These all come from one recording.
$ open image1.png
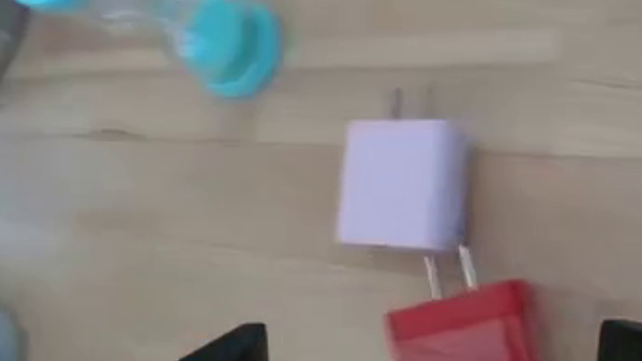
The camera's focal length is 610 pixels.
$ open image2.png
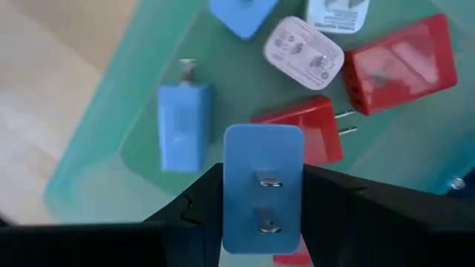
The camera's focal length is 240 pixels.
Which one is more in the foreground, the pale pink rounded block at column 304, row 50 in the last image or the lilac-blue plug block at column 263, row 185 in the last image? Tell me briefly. The lilac-blue plug block.
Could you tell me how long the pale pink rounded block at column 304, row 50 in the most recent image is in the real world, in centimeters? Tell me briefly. 4.4 centimeters.
